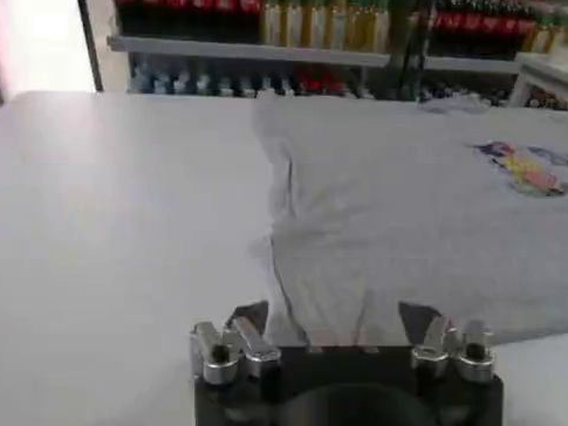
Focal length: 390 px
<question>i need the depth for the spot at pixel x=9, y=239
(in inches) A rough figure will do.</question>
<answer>Along the camera's viewing axis, the spot at pixel x=9, y=239 is 11 in out.</answer>
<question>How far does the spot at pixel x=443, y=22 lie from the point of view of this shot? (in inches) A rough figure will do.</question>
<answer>The range from the camera to the spot at pixel x=443, y=22 is 50 in.</answer>
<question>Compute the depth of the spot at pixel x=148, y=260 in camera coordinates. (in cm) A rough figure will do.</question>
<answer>From the lens, the spot at pixel x=148, y=260 is about 27 cm away.</answer>
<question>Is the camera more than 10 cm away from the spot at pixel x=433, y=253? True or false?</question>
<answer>True.</answer>
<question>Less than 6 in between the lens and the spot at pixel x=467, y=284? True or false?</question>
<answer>False.</answer>
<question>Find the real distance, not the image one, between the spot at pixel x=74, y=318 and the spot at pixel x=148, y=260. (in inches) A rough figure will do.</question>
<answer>Measured point to point, the spot at pixel x=74, y=318 and the spot at pixel x=148, y=260 are 2 in apart.</answer>
